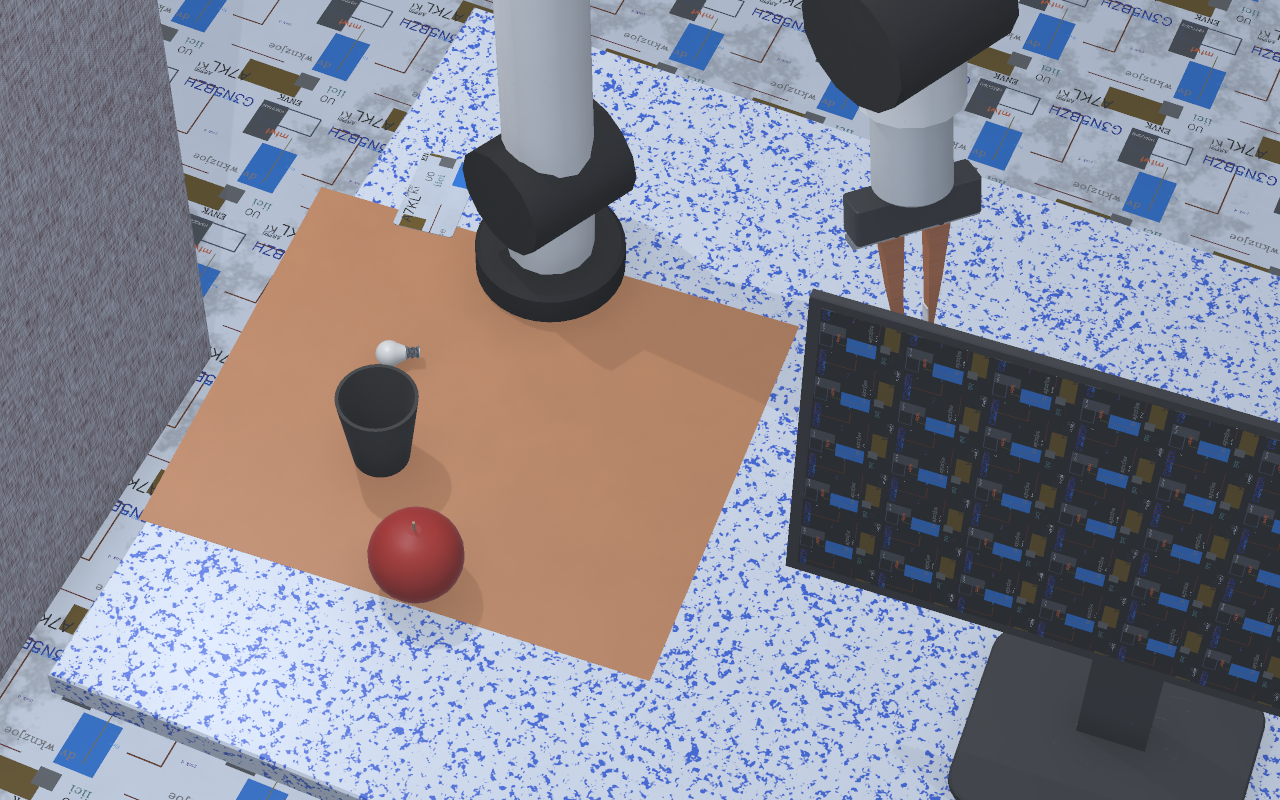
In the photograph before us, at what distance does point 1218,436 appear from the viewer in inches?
85.61

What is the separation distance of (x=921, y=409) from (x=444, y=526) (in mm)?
474

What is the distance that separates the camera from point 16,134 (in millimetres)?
3011

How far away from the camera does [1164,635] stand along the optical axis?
2375 mm

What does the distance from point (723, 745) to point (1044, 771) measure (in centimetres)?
24.8

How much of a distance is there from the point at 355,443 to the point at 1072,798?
63.8 cm

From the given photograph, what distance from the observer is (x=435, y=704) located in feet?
8.37

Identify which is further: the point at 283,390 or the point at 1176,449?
the point at 283,390

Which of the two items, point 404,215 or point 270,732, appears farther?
point 404,215

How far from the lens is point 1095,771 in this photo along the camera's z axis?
251.2 cm

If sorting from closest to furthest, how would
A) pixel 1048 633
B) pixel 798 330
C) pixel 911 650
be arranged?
pixel 1048 633
pixel 911 650
pixel 798 330

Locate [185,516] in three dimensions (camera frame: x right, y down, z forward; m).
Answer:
(-0.369, 0.095, 2.653)

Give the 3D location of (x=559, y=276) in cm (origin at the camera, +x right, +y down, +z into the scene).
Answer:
(-6.8, -10.4, 276.1)

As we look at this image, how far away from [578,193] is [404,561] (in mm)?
346

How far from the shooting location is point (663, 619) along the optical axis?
8.531 ft

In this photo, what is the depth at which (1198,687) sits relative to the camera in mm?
2412

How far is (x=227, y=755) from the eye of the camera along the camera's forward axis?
2.54 m
